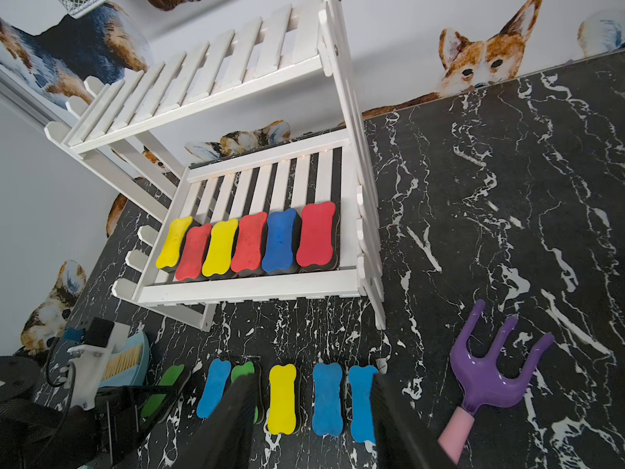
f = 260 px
pixel (299, 114) vs pixel (362, 222) farther: Pixel (299, 114)
distance camera to pixel (284, 431): 31.3 cm
pixel (278, 131) to pixel (158, 181) straight line: 34.1 cm
pixel (241, 406) z-depth: 7.3 cm
pixel (206, 432) distance from viewpoint: 6.3 cm
depth at pixel (158, 181): 38.1 cm
direct distance pixel (299, 114)–pixel (284, 431): 56.0 cm
